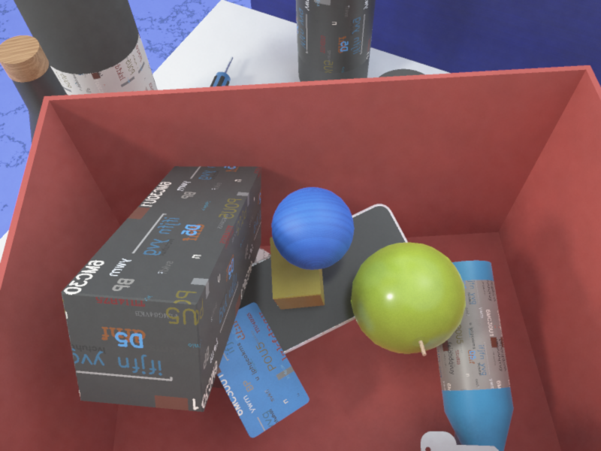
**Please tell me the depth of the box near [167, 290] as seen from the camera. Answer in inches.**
11.0 inches.

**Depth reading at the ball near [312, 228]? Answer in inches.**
13.9 inches.

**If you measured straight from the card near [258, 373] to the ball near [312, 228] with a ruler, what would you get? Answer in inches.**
5.0 inches.

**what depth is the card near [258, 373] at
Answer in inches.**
16.0 inches.

